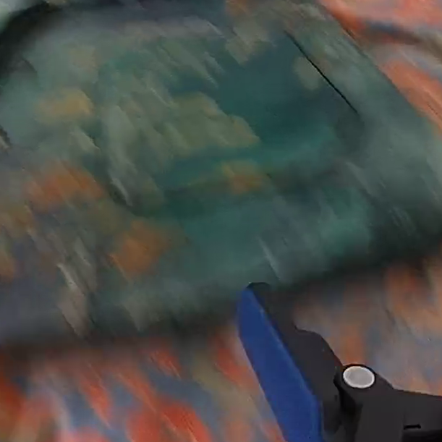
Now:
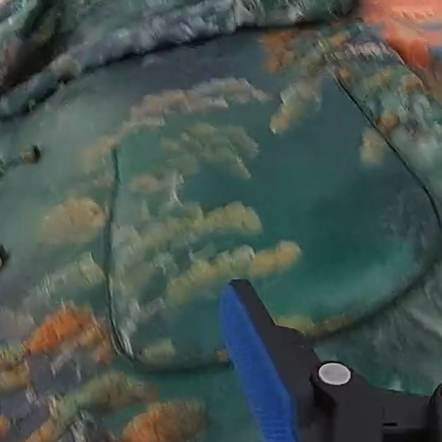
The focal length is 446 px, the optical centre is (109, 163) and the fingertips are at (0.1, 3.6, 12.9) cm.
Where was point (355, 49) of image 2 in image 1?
[303, 12]
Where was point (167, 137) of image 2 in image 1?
[146, 55]
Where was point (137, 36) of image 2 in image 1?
out of view
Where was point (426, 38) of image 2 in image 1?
[361, 11]
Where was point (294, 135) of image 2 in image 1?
[252, 64]
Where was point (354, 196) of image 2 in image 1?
[297, 103]
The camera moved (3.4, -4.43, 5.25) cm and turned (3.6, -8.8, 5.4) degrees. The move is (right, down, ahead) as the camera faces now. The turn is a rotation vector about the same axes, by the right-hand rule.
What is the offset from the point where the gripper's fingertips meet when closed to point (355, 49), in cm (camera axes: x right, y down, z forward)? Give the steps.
In image 1: (303, 12)
Lens distortion: too large to triangulate
Depth by eye ≈ 23.7 cm
Right of the camera ≈ 15.1 cm
Down from the camera ≈ -7.0 cm
From the fingertips = (right, down, depth) − fingertips = (15.1, -7.0, 23.7) − (0.1, 3.6, 12.9) = (15.0, -10.6, 10.8) cm
Between the fingers? no
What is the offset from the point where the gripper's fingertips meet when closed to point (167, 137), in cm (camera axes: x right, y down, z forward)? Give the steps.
In image 1: (146, 55)
Lens distortion: small
With the camera's turn undone = (146, 55) rotated by (-3.6, 8.8, -5.4) degrees = (206, 76)
Shift in y = 76 − 137 = -61 px
Pixels from centre = 76 − 163 = -87 px
Depth = (focal length × move down − pixels from centre × move ahead) ÷ shift = (446 × (-4.43) − (-87) × 5.25) ÷ (-61) = (-1975.78 − (-456.75)) ÷ (-61) = -1519.03 ÷ (-61) = 24.9 cm
Right of the camera = (x − centre x) × depth ÷ focal length = (167 − 109) × 24.9 ÷ 446 = 3.2 cm
Down from the camera = (y − centre y) × depth ÷ focal length = (137 − 163) × 24.9 ÷ 446 = -1.5 cm
From the fingertips = (right, down, depth) − fingertips = (3.2, -1.5, 24.9) − (0.1, 3.6, 12.9) = (3.1, -5.1, 12.0) cm
Between the fingers? no
